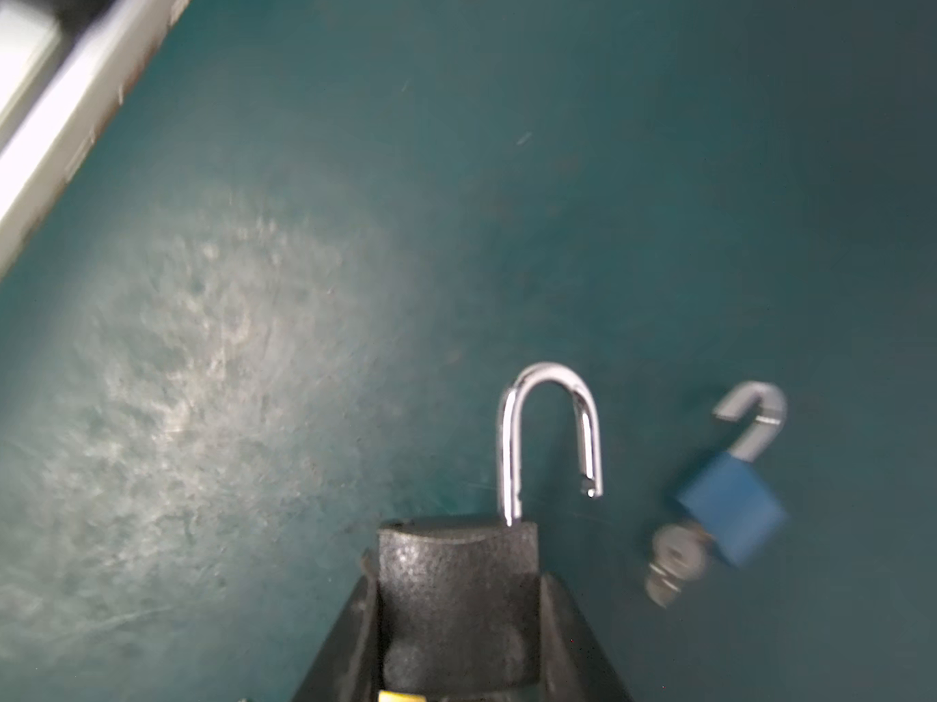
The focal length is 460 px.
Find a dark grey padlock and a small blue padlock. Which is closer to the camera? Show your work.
Dark grey padlock: pixel (460, 568), depth ≈ 8.6 cm
Small blue padlock: pixel (734, 509), depth ≈ 14.9 cm
Compare the depths: 8.6 < 14.9
Closer to the camera: dark grey padlock
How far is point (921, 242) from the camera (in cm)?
18.8
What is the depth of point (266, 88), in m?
0.165
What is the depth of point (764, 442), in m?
0.164
